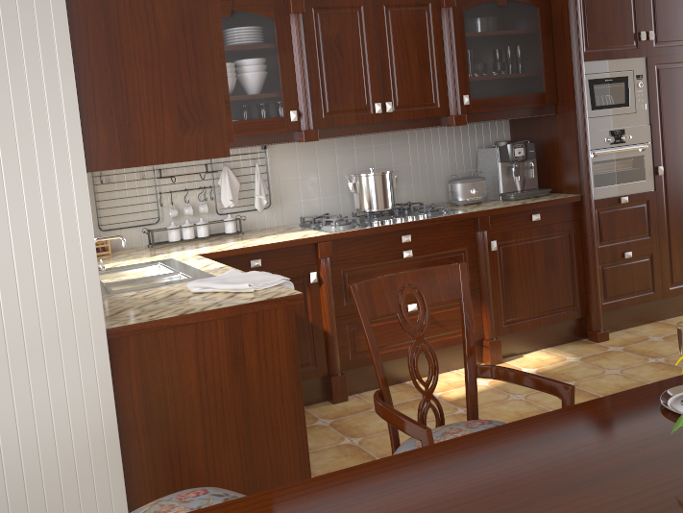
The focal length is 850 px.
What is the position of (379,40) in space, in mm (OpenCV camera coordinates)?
(192, -1078, 4191)

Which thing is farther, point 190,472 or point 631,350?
point 631,350

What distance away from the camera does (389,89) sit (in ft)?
13.9

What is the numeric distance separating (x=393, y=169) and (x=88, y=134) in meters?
2.67

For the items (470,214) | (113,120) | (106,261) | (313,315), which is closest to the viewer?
(113,120)

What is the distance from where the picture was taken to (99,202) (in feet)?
13.6

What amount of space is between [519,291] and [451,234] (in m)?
0.53

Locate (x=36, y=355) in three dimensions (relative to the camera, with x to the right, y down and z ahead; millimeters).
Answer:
(-775, 251, 2156)

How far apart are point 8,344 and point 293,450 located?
3.22ft

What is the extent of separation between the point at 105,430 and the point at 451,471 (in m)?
1.28

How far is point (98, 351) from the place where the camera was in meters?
2.33

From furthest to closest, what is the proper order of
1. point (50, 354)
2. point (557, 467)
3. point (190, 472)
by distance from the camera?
point (190, 472) → point (50, 354) → point (557, 467)

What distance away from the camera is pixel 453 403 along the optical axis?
13.0ft

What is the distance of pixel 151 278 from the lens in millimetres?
3204

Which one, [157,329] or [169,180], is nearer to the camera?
[157,329]

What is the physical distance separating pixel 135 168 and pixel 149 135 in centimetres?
184

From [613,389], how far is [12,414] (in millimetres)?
2766

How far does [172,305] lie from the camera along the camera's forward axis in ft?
8.65

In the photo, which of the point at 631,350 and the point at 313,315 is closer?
the point at 313,315

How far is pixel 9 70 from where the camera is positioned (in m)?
2.07

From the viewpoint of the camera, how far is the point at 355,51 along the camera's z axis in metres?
4.14

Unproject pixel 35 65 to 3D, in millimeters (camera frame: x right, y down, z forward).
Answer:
(-786, -489, 2134)

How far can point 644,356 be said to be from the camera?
4.38 metres
